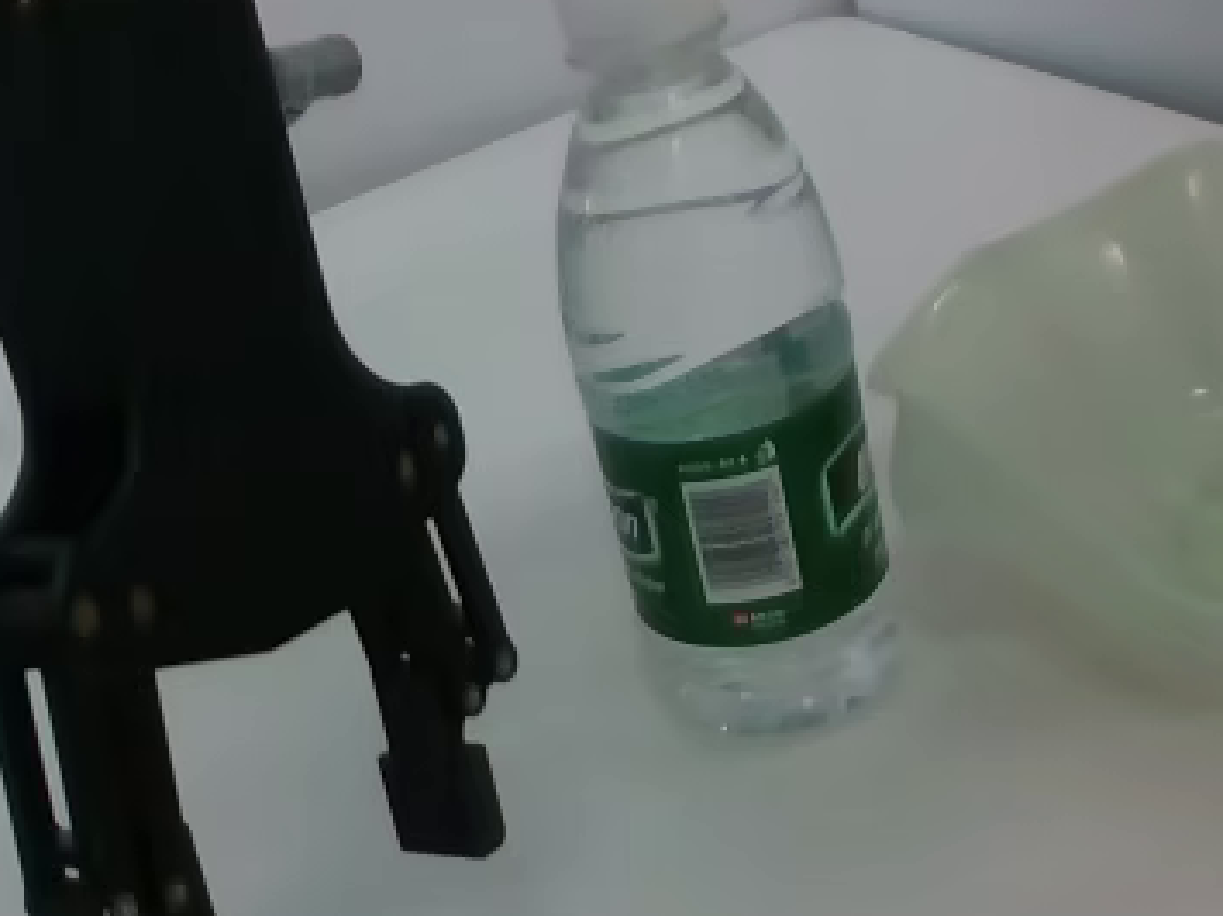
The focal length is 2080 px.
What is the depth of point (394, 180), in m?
0.885
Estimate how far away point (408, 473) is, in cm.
35.0
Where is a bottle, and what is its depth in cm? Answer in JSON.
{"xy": [704, 284], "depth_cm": 42.5}
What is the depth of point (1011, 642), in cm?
49.1
